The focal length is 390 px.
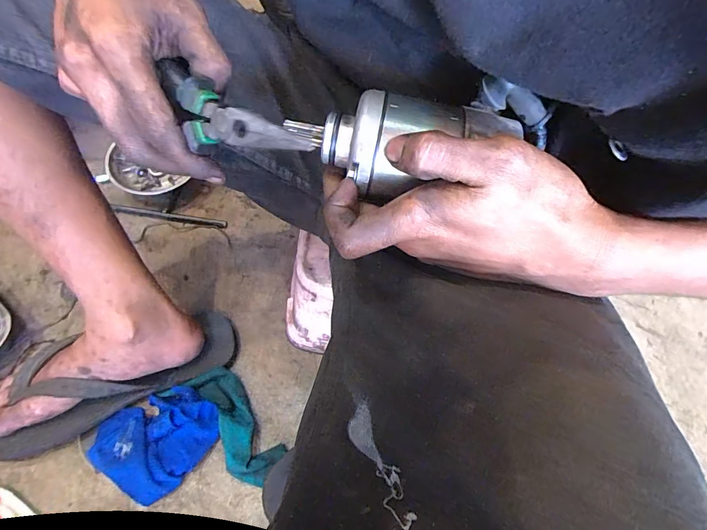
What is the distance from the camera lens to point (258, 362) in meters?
0.511

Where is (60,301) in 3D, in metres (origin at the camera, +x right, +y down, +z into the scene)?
(-0.420, 0.052, 0.553)

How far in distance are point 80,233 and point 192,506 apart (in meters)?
0.312

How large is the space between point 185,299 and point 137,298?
0.489 feet

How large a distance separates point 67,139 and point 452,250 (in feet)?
1.150

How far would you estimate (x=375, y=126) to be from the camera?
0.202 metres

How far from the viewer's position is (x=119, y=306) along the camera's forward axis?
0.400 metres

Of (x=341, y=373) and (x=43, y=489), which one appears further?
(x=43, y=489)

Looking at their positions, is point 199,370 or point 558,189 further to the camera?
point 199,370

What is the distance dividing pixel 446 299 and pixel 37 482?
0.518m

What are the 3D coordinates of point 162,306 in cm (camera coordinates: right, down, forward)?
(-21.4, 4.7, 43.3)

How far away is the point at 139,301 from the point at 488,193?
380 millimetres

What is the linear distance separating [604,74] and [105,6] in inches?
9.29

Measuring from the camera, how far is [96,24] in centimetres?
18.9

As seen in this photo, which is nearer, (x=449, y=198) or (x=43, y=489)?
(x=449, y=198)

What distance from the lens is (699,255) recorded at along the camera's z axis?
17.7 cm

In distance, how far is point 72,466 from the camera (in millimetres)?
446

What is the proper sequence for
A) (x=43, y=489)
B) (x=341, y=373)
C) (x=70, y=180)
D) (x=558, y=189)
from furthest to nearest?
(x=43, y=489)
(x=70, y=180)
(x=341, y=373)
(x=558, y=189)

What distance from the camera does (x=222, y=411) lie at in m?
0.452

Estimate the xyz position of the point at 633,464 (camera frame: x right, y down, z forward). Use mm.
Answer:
(92, 66, 127)

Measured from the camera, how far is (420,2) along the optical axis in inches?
8.46

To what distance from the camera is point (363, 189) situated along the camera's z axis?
219 millimetres

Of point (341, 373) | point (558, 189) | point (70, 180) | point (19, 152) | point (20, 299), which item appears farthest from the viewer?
point (20, 299)
